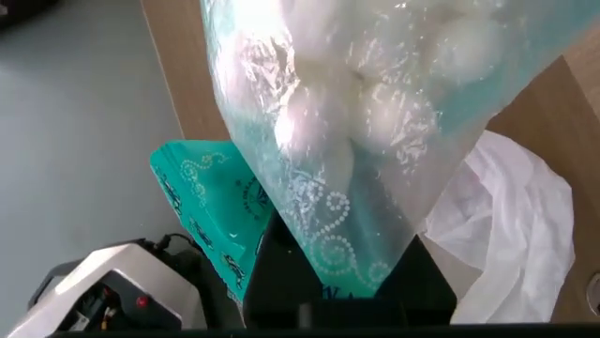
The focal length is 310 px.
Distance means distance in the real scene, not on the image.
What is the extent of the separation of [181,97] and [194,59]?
2.12 inches

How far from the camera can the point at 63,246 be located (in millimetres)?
1071

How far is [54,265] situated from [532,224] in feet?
4.419

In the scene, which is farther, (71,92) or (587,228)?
(71,92)

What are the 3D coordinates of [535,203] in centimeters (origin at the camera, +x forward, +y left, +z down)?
(28.2, -21.8, 3.2)

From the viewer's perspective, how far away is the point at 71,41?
1178mm

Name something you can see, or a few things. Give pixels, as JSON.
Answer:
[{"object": "pack", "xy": [356, 103]}, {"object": "shopping bag", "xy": [525, 216]}]

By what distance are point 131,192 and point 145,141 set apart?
18.9cm

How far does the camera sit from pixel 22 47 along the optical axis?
3.861 feet

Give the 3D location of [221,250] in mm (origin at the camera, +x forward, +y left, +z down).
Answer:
(98, 25, 26)

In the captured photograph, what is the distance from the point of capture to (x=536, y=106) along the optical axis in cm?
37.7

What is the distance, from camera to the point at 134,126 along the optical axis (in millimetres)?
1130

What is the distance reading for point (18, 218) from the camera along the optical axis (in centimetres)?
108.5

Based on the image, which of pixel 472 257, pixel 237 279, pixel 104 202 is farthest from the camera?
pixel 104 202

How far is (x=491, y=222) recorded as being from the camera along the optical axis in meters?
0.337

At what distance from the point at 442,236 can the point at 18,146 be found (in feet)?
4.678

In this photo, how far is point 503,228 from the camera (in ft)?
1.057
